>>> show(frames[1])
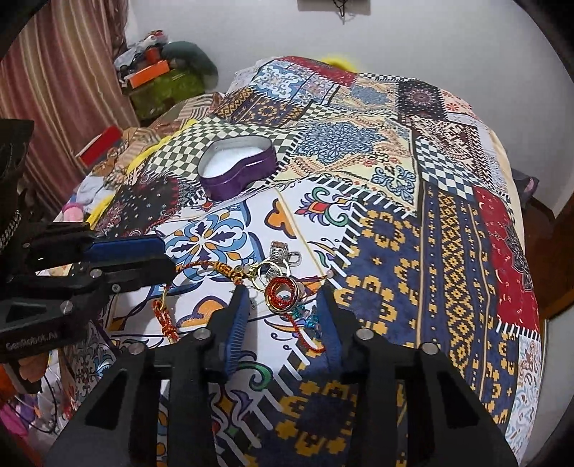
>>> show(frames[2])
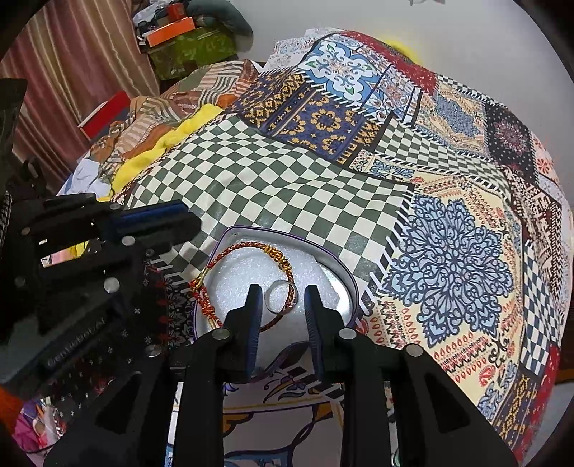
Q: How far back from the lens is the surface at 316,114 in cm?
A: Approximately 26.9 centimetres
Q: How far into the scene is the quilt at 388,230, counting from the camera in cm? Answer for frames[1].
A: Approximately 16.5 centimetres
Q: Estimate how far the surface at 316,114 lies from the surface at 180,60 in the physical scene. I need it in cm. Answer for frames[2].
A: Approximately 125.4 centimetres
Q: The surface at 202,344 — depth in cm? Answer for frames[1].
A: Approximately 7.1 centimetres
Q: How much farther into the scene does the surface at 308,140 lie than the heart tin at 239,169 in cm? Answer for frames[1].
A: Approximately 5.2 centimetres
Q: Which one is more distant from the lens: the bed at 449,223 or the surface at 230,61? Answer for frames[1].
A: The surface at 230,61
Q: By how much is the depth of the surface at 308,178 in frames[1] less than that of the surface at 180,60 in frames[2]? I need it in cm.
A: 69.2 centimetres
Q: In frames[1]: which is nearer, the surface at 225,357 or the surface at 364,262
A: The surface at 225,357
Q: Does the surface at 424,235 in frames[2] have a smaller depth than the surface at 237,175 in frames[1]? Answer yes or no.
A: Yes
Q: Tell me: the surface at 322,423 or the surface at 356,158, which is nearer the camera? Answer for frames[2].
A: The surface at 322,423
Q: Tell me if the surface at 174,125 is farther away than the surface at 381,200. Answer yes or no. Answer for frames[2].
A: Yes
